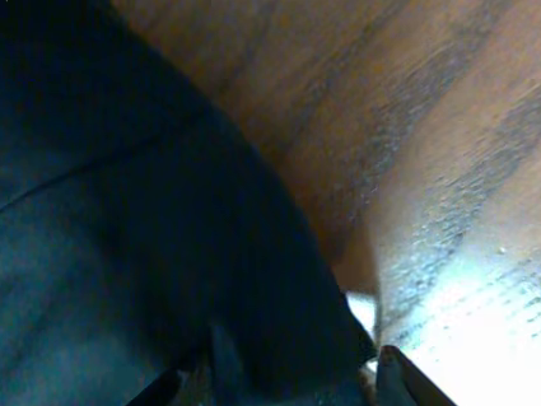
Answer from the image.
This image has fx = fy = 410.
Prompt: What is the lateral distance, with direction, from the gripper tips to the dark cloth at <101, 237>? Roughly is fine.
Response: From here, 43 millimeters left.

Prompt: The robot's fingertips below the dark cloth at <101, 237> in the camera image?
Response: Yes.

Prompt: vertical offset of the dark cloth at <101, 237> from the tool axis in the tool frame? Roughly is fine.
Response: Around 30 millimeters up, I think.

